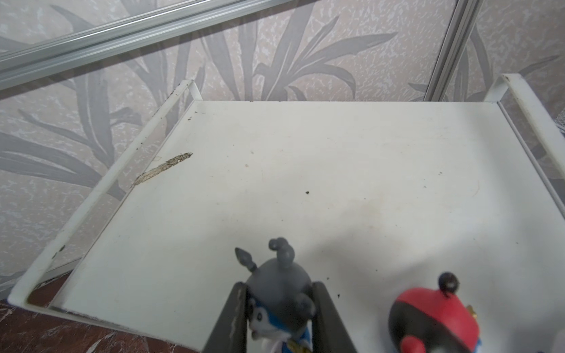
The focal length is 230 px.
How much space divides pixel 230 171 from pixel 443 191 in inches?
5.96

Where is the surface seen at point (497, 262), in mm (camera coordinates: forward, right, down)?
(121, 112, 42)

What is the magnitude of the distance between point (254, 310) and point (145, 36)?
358mm

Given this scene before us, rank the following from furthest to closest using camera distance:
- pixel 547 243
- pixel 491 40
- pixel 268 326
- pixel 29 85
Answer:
pixel 491 40
pixel 29 85
pixel 547 243
pixel 268 326

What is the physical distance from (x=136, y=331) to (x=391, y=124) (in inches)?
8.59

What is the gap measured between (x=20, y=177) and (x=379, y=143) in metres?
0.58

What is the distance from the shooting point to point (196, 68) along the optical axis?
384 mm

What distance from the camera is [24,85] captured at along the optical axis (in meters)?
0.32

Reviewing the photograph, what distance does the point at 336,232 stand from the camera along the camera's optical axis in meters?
0.14

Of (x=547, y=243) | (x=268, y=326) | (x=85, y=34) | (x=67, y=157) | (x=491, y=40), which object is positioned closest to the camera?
(x=268, y=326)

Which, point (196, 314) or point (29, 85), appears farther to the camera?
point (29, 85)

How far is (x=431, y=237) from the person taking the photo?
0.438 feet

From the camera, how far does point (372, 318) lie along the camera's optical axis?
11.5cm

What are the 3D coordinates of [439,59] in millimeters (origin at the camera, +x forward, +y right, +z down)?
(555, 387, -272)

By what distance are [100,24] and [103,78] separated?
0.249ft

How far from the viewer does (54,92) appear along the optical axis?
33.4cm

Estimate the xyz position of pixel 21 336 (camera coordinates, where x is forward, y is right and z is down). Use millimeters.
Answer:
(468, -525, 300)

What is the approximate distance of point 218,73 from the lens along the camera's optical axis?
0.40 metres

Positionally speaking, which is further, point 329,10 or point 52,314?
point 329,10

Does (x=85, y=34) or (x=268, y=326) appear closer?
(x=268, y=326)

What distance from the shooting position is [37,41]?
0.950ft

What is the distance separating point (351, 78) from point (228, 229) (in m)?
0.48

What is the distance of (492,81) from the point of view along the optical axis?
0.49 metres
